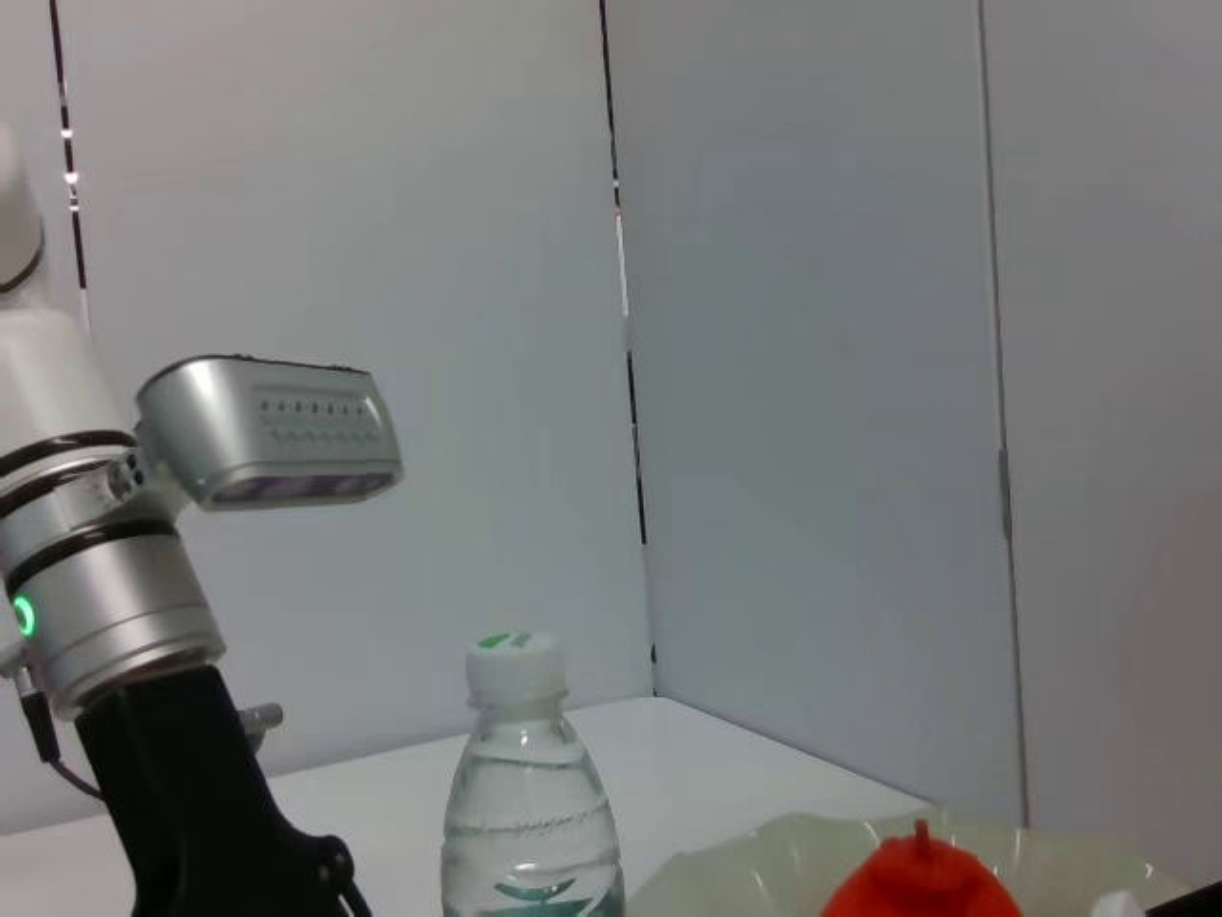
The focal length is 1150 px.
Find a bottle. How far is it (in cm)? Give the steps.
Position in the image: (526, 814)
Edges: (455, 775), (598, 775)
Size in the image = 598 - 455 = 143 px
True size ≈ 4.8 cm
Distance = focal length * true size / size in the image = 1150 * 4.8 / 143 = 38.6 cm
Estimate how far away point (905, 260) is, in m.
0.664
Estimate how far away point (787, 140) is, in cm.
74.9
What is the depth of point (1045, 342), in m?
0.582
